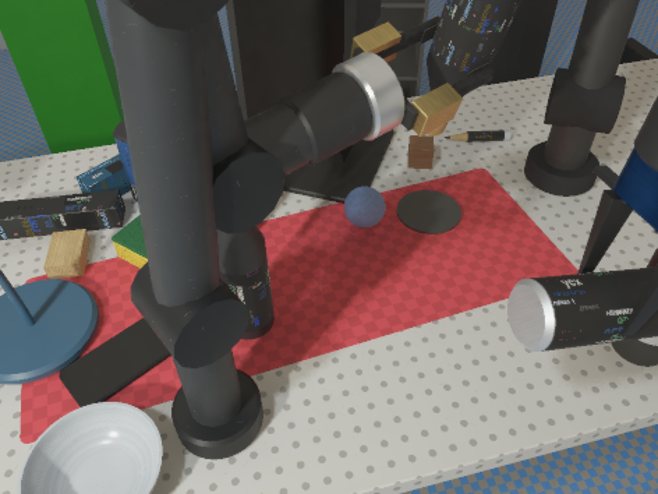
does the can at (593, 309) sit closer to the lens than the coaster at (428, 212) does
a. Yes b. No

a

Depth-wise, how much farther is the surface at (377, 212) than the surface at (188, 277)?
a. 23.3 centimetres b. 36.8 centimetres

b

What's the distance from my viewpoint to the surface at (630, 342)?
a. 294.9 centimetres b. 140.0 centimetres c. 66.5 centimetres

c

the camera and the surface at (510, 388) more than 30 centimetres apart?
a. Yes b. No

a

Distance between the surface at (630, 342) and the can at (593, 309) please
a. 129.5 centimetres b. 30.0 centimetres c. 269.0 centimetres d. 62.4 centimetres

b

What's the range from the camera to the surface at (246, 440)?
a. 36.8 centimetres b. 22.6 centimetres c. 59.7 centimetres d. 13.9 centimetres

c

